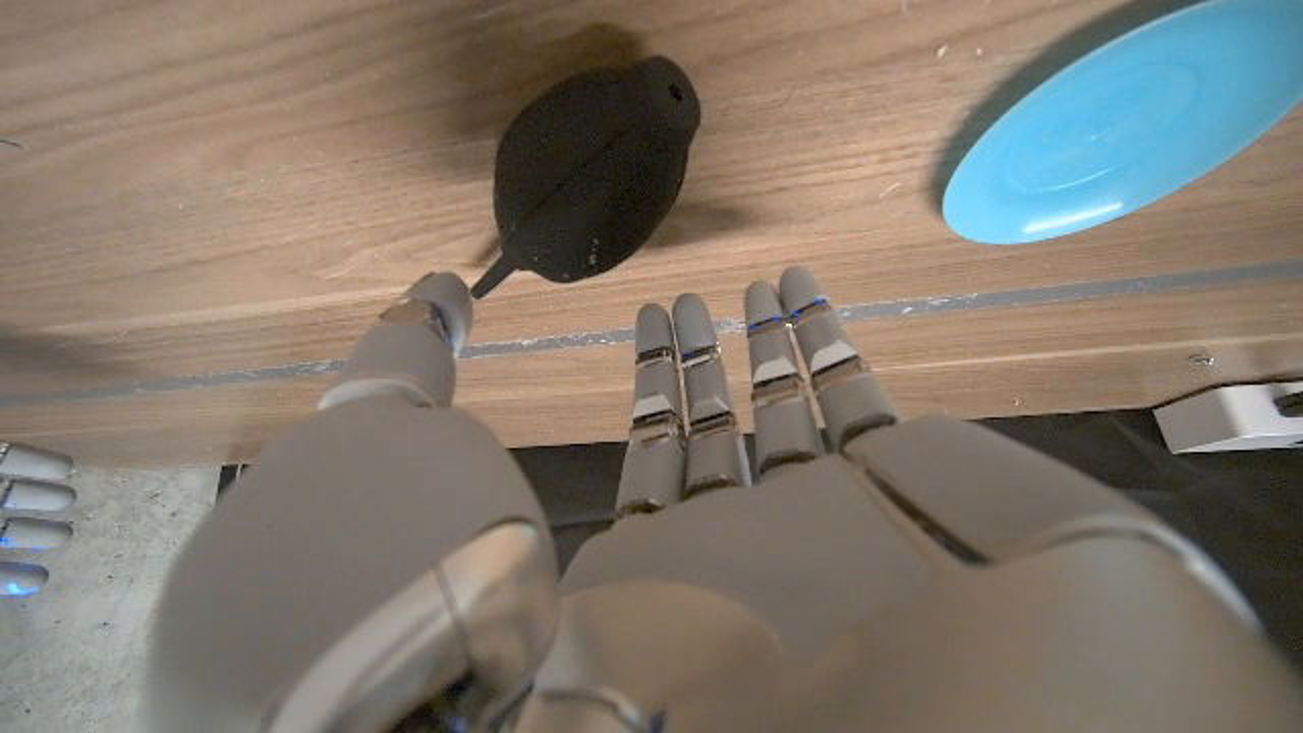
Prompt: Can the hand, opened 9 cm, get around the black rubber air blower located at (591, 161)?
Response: yes

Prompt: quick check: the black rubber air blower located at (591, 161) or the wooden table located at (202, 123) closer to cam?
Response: the black rubber air blower

